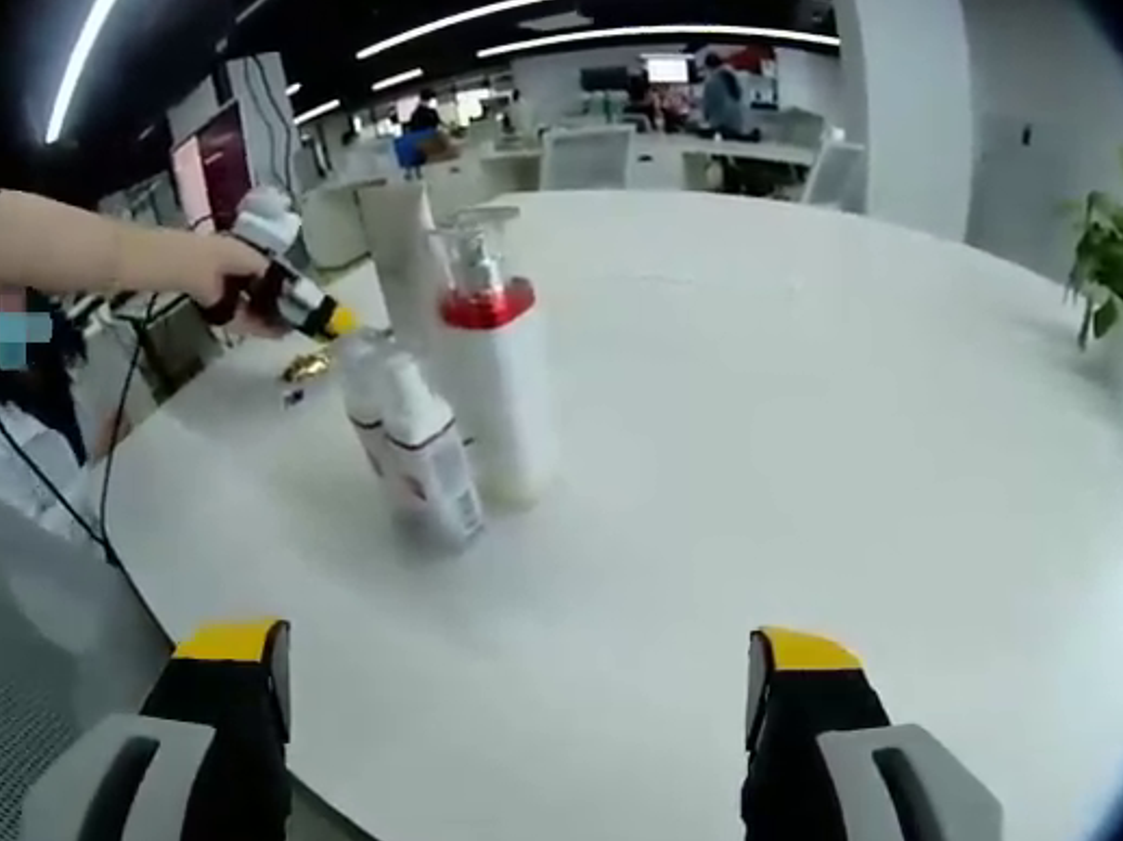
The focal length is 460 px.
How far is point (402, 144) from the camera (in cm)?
268.2
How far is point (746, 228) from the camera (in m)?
0.654
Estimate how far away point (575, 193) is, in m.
1.009
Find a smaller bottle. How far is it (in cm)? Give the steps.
Location: (441, 508)
Endpoints: (391, 459), (460, 438)
Apparent size = √((460 - 391)² + (459 - 438)²) = 72 px
Real size ≈ 3.5 cm
Depth = focal length × real size / apparent size = 460 × 3.5 / 72 = 22.4 cm
